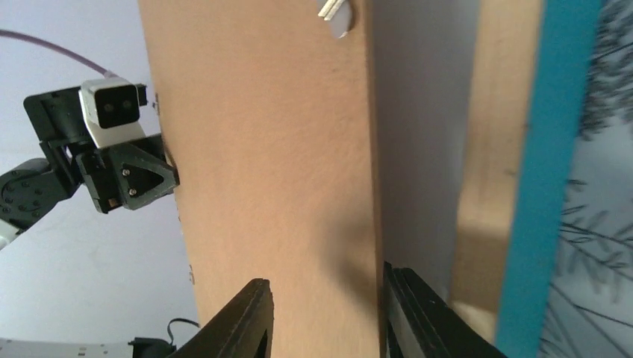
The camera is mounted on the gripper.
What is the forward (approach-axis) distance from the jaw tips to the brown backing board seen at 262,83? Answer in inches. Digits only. 2.9
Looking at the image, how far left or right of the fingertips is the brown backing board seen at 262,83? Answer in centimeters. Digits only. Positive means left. 2.8
